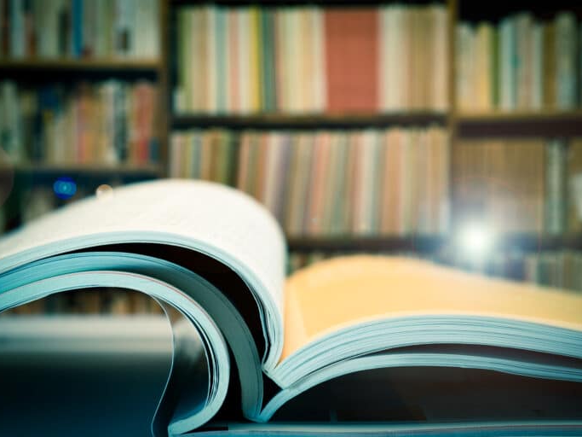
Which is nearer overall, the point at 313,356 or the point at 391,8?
the point at 313,356

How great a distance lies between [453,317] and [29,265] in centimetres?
27

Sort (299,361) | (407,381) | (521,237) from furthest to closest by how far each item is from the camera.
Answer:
(521,237) → (407,381) → (299,361)

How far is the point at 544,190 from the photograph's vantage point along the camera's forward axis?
1170mm

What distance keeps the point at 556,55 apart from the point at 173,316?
1301mm

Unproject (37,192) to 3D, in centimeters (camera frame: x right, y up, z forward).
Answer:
(-73, 7, 127)

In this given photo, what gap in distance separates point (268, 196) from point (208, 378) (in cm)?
93

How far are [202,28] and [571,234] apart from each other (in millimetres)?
1170

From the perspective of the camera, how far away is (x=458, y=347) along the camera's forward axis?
11.5 inches

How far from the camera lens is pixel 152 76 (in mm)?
1371

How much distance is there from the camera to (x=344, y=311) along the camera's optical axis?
351 millimetres

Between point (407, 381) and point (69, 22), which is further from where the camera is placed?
point (69, 22)

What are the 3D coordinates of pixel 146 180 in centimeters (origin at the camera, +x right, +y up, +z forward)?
(-44, 11, 133)

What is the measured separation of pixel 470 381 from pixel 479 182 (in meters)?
0.95

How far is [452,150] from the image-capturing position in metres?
1.19

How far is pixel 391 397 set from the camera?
12.3 inches

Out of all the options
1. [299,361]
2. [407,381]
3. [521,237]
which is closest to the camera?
[299,361]

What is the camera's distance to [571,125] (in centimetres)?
140

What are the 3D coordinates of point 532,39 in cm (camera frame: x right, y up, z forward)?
(67, 49, 119)

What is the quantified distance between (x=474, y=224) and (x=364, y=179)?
33 cm

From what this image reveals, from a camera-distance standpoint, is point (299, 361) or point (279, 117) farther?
point (279, 117)

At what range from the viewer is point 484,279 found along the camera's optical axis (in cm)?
62

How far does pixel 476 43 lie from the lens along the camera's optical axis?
3.96 ft
